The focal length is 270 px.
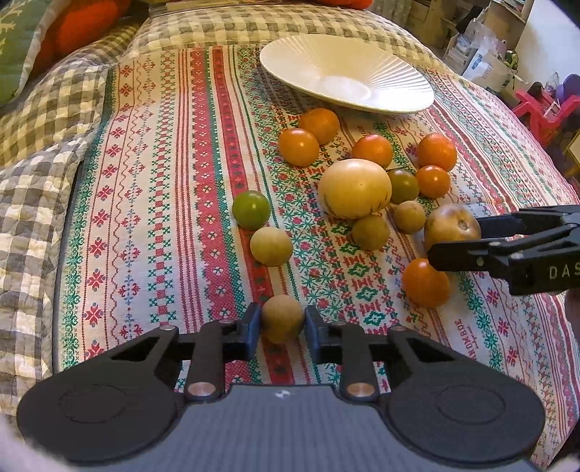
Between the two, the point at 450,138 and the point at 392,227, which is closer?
the point at 392,227

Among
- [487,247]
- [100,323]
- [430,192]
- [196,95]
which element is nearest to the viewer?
[487,247]

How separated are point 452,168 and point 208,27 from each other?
1.177 ft

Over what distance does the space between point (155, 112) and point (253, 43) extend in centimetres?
17.1

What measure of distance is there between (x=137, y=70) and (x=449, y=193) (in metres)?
0.401

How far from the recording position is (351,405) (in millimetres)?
54

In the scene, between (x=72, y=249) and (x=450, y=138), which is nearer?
(x=72, y=249)

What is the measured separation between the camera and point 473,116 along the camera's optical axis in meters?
0.336

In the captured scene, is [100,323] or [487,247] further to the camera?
[100,323]

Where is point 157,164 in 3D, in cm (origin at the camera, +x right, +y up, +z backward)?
(-11.8, 7.9, -22.7)

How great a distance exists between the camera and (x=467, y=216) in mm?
177

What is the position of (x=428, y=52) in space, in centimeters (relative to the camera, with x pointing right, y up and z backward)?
(28.3, 37.8, -36.0)

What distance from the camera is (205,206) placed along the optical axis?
0.679ft

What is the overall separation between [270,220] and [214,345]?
13.3 centimetres

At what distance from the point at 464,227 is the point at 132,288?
9.88 inches

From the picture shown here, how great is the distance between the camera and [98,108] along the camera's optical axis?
22.3cm

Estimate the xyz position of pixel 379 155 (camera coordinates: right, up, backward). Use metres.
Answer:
(0.083, 0.079, -0.210)

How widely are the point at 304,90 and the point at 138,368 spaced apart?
0.806 ft

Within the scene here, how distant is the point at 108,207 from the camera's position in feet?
0.661

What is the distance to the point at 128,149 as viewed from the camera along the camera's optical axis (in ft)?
0.774

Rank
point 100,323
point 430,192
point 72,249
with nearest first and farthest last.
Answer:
1. point 100,323
2. point 72,249
3. point 430,192

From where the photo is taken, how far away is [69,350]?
0.467ft

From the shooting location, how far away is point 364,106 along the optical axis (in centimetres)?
21.3
